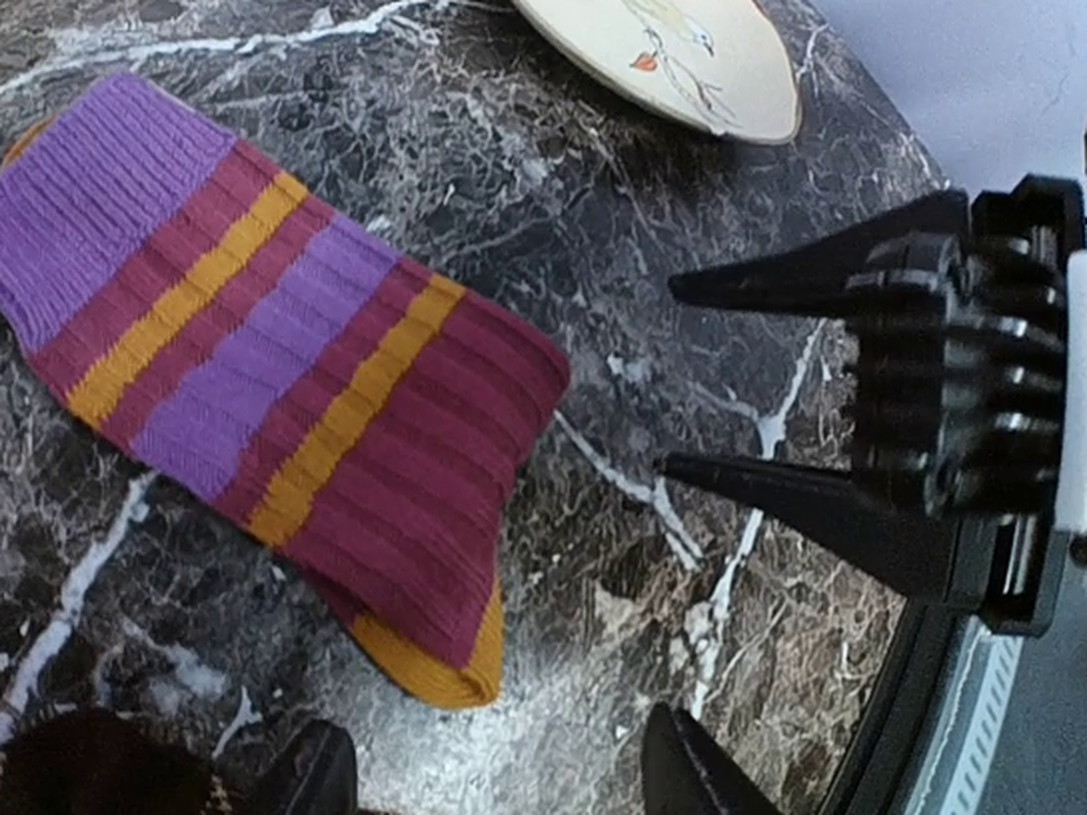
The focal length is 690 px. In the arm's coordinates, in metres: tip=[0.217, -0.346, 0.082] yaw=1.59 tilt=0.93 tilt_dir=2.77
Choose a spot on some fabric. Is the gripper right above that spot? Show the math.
Fabric: pixel (334, 392)
Spot straight below the gripper: (359, 712)
Gap right in the picture: about -0.015 m
Gap up in the picture: about 0.074 m
Picture right, in the arm's axes = (cos(yaw), sin(yaw)) = (cos(1.59), sin(1.59)) = (-0.019, 1.000)
Picture up, in the arm's axes = (-sin(yaw), cos(yaw)) = (-1.000, -0.019)
Move = gap right * picture right + gap up * picture up = -0.015 * (-0.019, 1.000) + 0.074 * (-1.000, -0.019) = (-0.074, -0.016) m
New position = tip + move = (0.217, -0.346) + (-0.074, -0.016) = (0.143, -0.362) m
Length of the move = sqrt((-0.074)^2 + (-0.016)^2) = 0.076 m
Lined up (within 0.02 m)? 0.076 >= 0.02, so no
